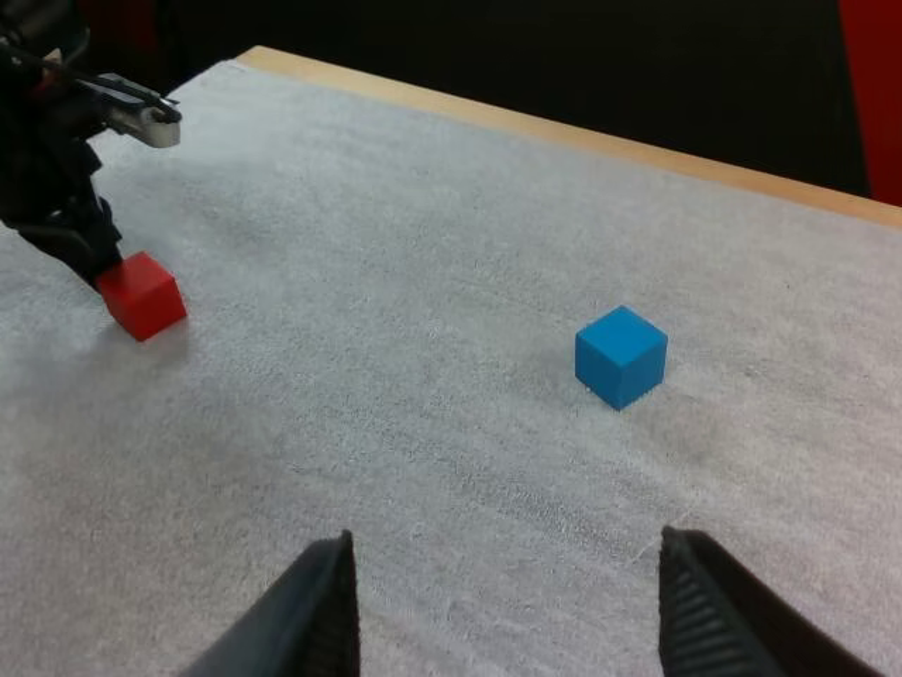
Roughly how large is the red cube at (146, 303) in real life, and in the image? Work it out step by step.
Physical size ≈ 5.4 cm
Opposite edges: (122, 262), (162, 329)
Size in pixels = √((162 - 122)² + (329 - 262)²) = 78 px
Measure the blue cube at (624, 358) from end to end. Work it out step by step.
Physical size ≈ 5.7 cm
Opposite edges: (587, 327), (655, 384)
Size in pixels = √((655 - 587)² + (384 - 327)²) = 89 px
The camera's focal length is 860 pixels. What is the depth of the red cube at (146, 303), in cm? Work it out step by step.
Distance from the camera = focal length × physical size / size in pixels = 860 × 5.4 / 78 = 59.5 cm
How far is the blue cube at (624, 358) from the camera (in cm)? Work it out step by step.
Distance from the camera = focal length × physical size / size in pixels = 860 × 5.7 / 89 = 55.1 cm
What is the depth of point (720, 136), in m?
0.957
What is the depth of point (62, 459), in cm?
53.6
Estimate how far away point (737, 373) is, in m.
0.551
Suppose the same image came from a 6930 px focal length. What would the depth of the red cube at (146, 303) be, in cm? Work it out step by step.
Distance from the camera = focal length × physical size / size in pixels = 6930 × 5.4 / 78 = 479.8 cm
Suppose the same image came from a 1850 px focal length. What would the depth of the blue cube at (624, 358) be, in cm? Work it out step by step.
Distance from the camera = focal length × physical size / size in pixels = 1850 × 5.7 / 89 = 118.5 cm
